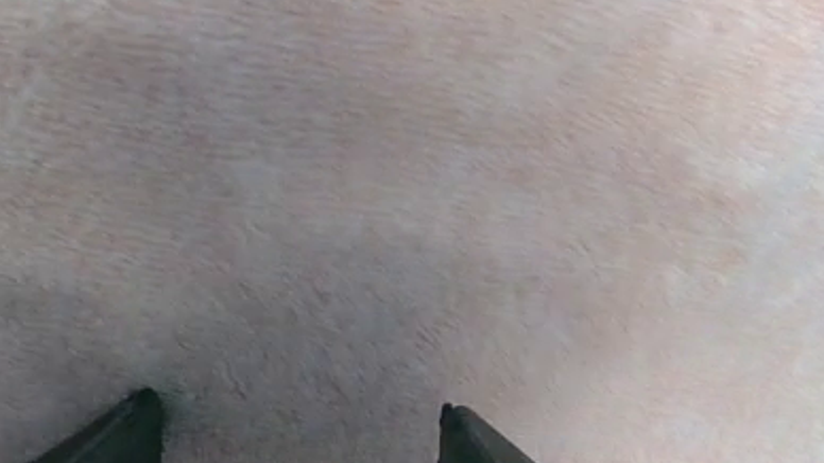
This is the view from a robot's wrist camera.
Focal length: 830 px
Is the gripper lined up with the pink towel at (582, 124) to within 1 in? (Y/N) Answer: N.
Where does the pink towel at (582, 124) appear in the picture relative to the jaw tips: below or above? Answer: Above.
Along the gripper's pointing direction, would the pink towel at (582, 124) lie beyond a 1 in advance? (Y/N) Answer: Y.
